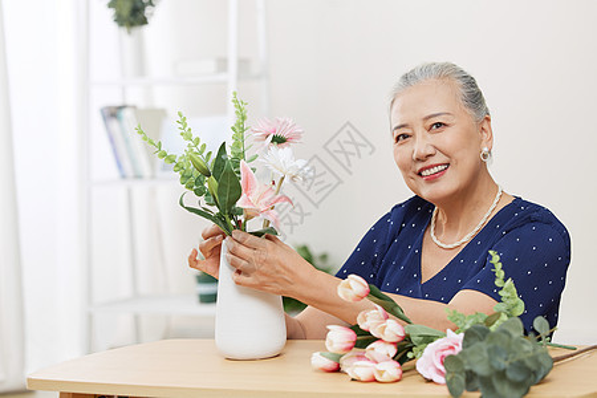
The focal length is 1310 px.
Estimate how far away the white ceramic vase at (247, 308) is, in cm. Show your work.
Edges: (224, 241), (224, 357)
True size ≈ 20.8 cm
Size in pixels = 357 - 241 = 116 px
Distance from the camera = focal length · true size / size in pixels = 1310 · 20.8 / 116 = 234.9 cm
